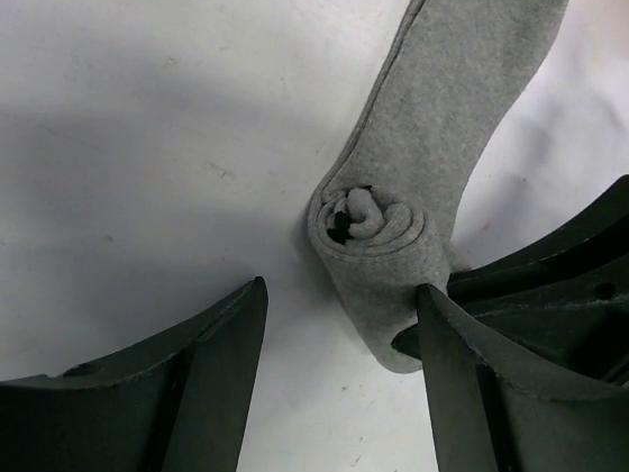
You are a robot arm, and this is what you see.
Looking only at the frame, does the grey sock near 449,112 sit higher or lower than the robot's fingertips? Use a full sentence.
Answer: The grey sock near 449,112 is higher in the frame.
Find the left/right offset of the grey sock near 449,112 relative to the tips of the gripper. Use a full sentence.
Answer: The arm's lateral step to align the jaws with the grey sock near 449,112 is 4.5 centimetres to the right.
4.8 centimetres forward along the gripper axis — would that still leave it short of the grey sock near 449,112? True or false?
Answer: True.
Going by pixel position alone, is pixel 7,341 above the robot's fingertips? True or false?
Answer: False.
